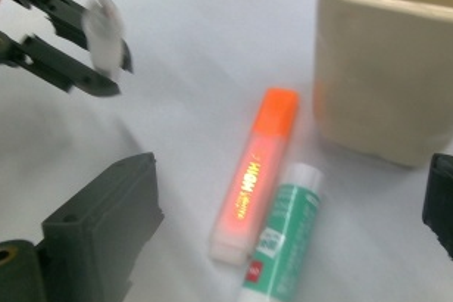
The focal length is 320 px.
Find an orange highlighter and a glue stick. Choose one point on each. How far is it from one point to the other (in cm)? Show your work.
Orange highlighter: at (247, 201), depth ≈ 18.1 cm
Glue stick: at (269, 288), depth ≈ 14.5 cm
Difference in the image plane ≈ 3.6 cm
Depth difference = 18.1 - 14.5 = 3.6 cm
Total distance = sqrt(difference in the image plane^2 + depth difference^2) = sqrt(3.6^2 + 3.6^2) = 5.1 cm
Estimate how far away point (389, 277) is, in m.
0.17
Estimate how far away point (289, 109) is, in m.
0.21
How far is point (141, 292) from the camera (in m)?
0.17
